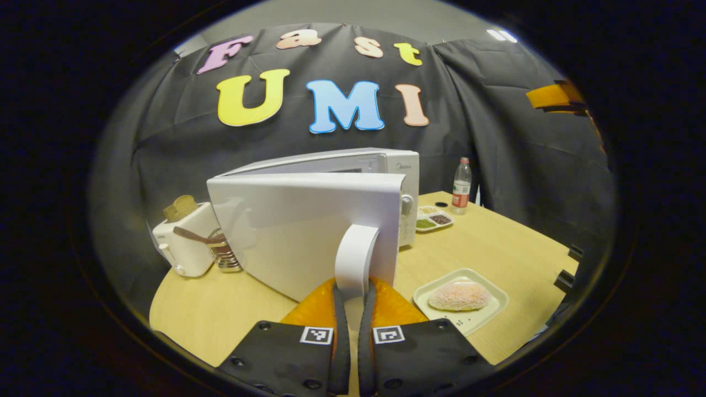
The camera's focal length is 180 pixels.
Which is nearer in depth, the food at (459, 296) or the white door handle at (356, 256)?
The white door handle.
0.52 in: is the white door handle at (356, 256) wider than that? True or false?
True.
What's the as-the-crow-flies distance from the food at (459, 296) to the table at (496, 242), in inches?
~11.5 in.
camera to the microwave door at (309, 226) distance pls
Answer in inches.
~6.0 in.
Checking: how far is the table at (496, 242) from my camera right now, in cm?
~38.6 cm.
